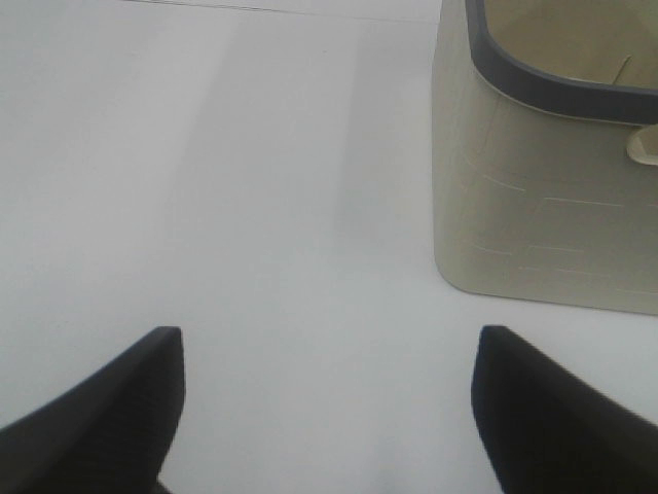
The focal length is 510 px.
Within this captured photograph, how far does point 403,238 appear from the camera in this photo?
1.435ft

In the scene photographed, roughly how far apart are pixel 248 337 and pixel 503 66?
24.6cm

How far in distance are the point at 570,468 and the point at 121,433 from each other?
0.237ft

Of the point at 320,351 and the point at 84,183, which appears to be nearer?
the point at 320,351

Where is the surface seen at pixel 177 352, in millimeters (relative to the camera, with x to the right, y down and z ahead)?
(-34, 27, 114)

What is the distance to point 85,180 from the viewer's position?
1.520ft

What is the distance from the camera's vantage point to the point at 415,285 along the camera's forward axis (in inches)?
16.08

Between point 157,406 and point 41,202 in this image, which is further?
point 41,202

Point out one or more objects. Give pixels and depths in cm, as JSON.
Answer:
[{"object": "bare white table", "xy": [206, 185], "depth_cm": 46.6}]

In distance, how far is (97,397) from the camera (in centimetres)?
8.4

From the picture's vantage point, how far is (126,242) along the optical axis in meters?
0.423

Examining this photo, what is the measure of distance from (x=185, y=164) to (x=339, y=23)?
290 mm

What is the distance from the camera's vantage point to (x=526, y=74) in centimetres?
25.6

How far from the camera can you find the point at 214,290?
39.9 centimetres

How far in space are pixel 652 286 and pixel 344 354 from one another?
222mm

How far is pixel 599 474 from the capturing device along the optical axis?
2.81 inches

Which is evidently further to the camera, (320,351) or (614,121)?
(320,351)

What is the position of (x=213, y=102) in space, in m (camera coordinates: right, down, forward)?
(-0.120, -0.132, 0.537)
